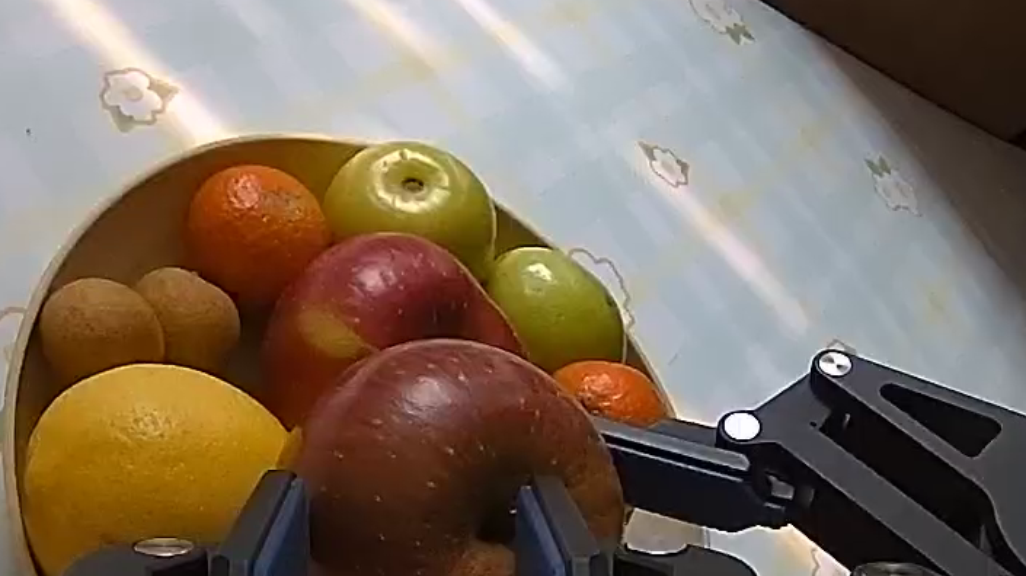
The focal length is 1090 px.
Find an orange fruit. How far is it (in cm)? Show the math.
Pixel: (251, 232)
Opposite edges: (203, 275), (298, 180)
Span in pixels = sqrt((298 - 203)**2 + (275 - 180)**2) = 134 px
Actual span ~ 3.3 cm
Depth = focal length * actual span / span in pixels = 1090 * 3.3 / 134 = 26.8 cm
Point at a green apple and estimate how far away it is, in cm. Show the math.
Pixel: (396, 185)
Opposite edges: (333, 178), (496, 223)
Span in pixels = sqrt((496 - 333)**2 + (223 - 178)**2) = 169 px
Actual span ~ 4.4 cm
Depth = focal length * actual span / span in pixels = 1090 * 4.4 / 169 = 28.4 cm
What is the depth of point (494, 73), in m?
0.403
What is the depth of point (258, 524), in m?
0.125
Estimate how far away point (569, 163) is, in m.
0.397
